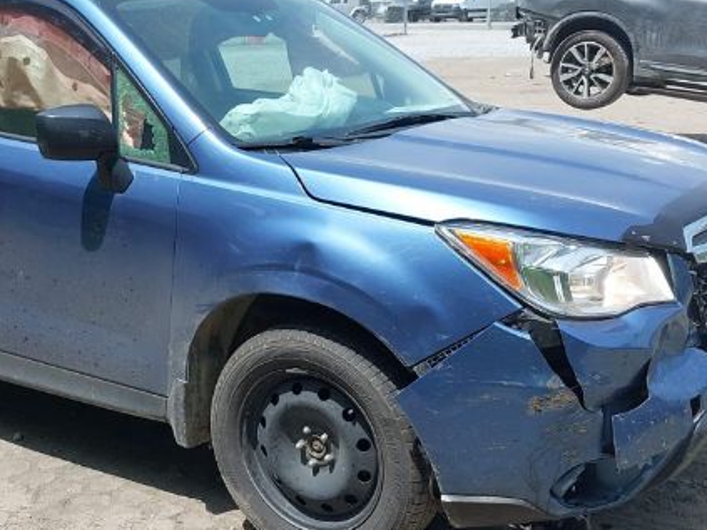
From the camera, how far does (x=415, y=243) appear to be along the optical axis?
350cm

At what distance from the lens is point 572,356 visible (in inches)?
133

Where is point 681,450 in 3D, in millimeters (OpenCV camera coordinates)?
(944, 538, 3592)

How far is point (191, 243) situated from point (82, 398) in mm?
826

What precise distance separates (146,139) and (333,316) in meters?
0.93

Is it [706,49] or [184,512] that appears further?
[706,49]

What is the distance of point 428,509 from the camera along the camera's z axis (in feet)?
12.0

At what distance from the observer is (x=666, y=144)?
456cm

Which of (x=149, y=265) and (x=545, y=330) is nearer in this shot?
(x=545, y=330)

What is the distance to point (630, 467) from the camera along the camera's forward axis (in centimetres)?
349

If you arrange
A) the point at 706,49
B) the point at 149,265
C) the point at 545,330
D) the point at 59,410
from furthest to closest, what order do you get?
the point at 706,49, the point at 59,410, the point at 149,265, the point at 545,330

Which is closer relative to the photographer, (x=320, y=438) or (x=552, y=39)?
(x=320, y=438)

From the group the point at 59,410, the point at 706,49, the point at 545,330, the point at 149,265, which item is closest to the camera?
the point at 545,330

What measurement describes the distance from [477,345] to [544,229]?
0.38 m

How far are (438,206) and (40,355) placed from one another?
1.68 m

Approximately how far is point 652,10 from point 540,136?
8151mm

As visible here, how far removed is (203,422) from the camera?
4040 mm

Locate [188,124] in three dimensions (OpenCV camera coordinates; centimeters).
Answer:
(-55, -47, 398)

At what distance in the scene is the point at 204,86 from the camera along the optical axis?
164 inches

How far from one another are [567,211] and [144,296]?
142 centimetres

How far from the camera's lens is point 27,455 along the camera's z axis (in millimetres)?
4750

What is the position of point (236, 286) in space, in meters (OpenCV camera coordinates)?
(-0.37, 0.07, 3.76)

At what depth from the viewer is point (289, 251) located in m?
3.65
